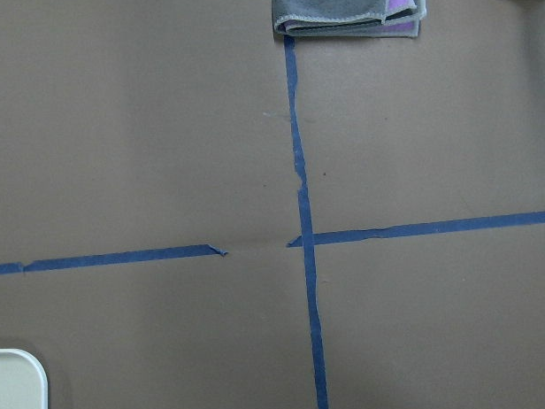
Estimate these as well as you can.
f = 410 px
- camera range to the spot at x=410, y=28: 36.5 centimeters.
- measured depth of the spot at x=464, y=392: 34.5 centimeters.
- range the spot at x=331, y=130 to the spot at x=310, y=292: 14.6 centimeters.
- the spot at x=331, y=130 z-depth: 36.9 centimeters.
